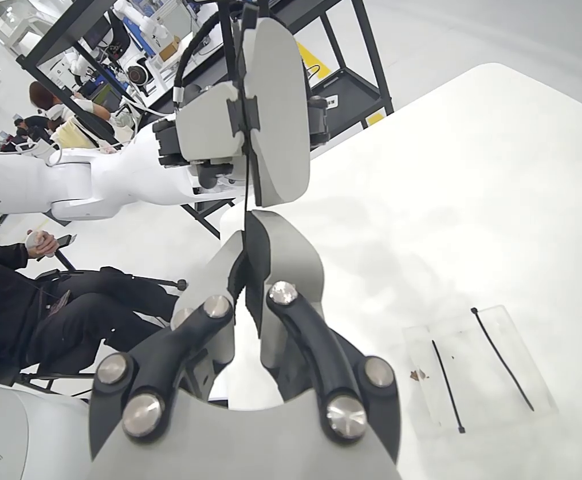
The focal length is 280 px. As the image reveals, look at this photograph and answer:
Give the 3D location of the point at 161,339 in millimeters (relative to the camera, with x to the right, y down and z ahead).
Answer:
(-35, 28, 74)

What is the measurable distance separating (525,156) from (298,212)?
32.7 centimetres

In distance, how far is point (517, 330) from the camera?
0.29m

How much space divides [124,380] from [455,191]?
426mm

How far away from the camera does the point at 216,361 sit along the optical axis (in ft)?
0.27

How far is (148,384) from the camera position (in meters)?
0.06

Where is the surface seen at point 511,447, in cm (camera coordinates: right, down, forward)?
(18.7, 17.6, 25.1)

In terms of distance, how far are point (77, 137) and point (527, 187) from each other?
172.4 centimetres

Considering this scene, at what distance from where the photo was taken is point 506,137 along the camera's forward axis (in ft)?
1.28

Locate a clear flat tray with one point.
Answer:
[475,371]

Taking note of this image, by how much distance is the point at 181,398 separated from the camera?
0.06m

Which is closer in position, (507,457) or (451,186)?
(507,457)

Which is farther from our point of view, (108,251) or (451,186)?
(108,251)

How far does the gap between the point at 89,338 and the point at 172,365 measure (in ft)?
3.41

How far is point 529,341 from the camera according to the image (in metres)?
0.28

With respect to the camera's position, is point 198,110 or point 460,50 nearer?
point 198,110

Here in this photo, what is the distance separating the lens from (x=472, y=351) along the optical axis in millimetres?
299

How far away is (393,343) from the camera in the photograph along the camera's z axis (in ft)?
1.10

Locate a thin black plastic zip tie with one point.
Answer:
(245, 199)
